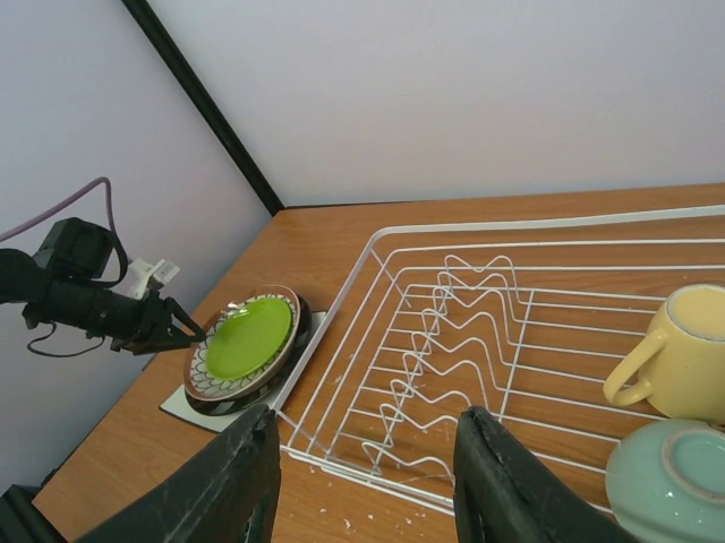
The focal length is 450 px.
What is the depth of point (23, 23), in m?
0.704
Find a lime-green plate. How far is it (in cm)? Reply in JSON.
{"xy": [253, 334], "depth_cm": 68.6}
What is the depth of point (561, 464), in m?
0.400
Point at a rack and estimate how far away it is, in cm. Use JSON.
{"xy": [510, 317], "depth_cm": 54.3}
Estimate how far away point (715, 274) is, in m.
0.467
